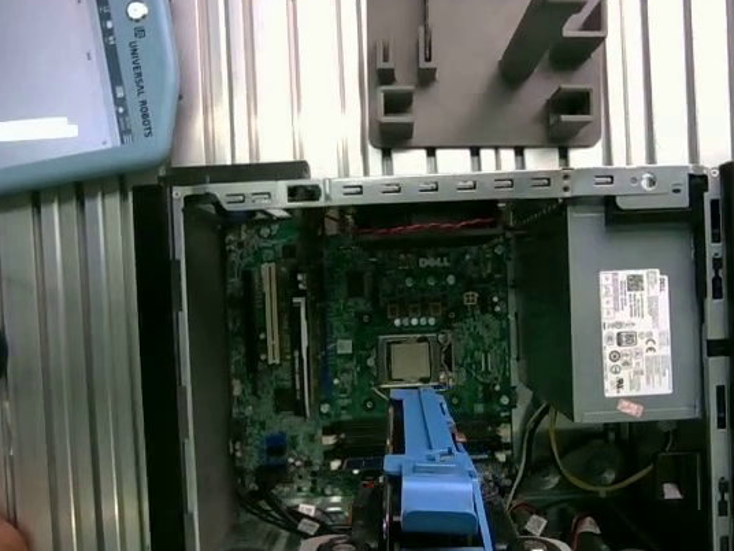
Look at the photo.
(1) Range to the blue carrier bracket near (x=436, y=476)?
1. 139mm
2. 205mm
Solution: 1
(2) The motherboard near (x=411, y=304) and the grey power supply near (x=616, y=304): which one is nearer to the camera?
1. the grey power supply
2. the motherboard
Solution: 1
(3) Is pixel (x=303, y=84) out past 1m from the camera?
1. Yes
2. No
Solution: 2
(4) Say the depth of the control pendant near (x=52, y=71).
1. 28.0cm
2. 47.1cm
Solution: 2
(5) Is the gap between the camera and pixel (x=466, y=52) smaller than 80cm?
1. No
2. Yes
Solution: 2
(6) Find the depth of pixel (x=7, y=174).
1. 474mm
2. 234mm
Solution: 1
